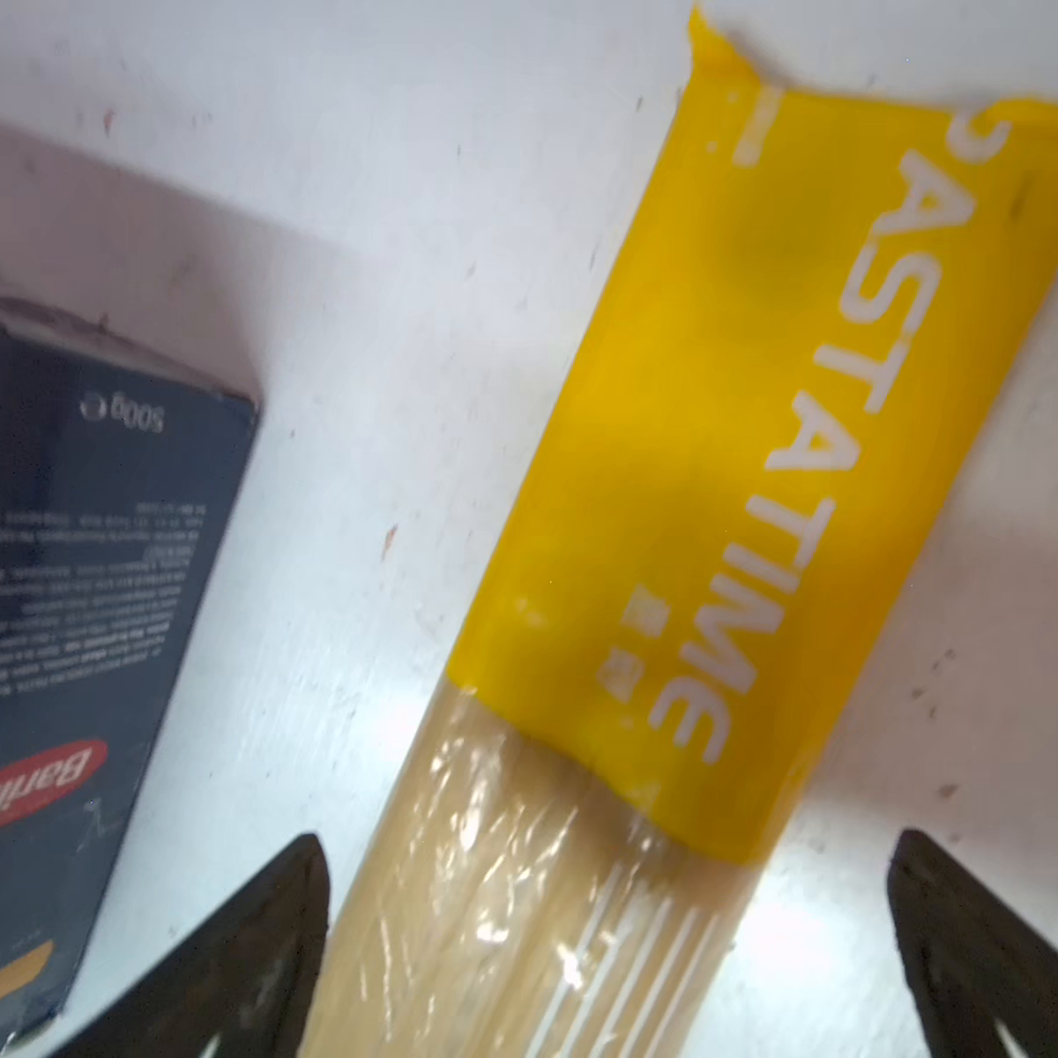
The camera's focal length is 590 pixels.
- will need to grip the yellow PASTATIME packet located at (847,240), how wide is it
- 79 mm wide.
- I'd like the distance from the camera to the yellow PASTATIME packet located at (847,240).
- Looks like 113 mm.
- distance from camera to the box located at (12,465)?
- 119 mm.
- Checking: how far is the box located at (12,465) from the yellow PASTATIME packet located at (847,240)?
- I get 170 mm.
